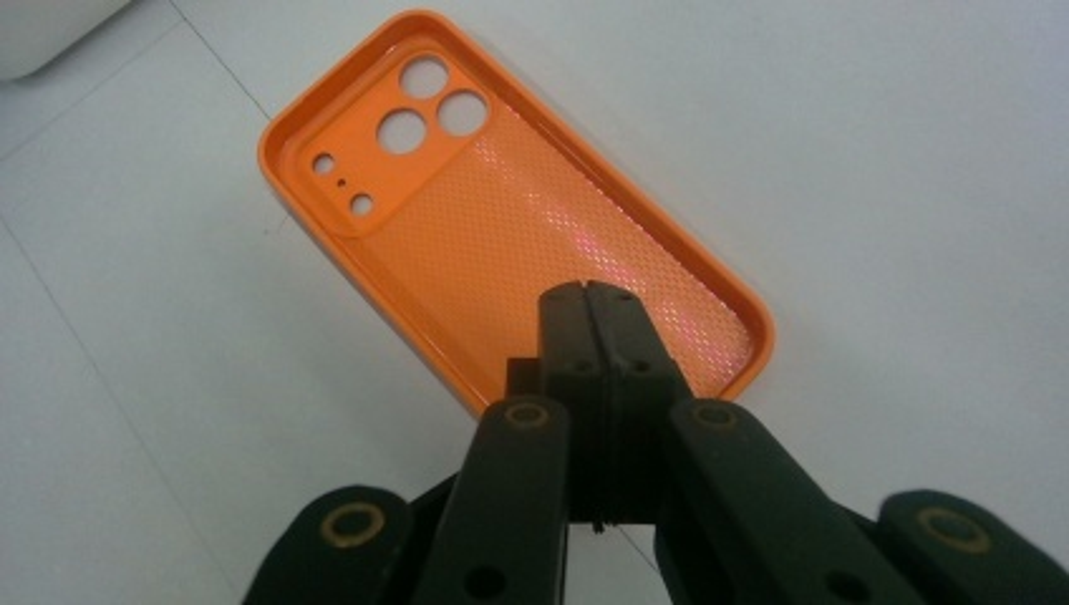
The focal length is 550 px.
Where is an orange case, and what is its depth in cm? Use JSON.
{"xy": [505, 215], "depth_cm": 16.7}
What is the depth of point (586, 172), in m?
0.167
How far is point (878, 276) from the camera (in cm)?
15.3
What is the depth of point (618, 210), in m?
0.164
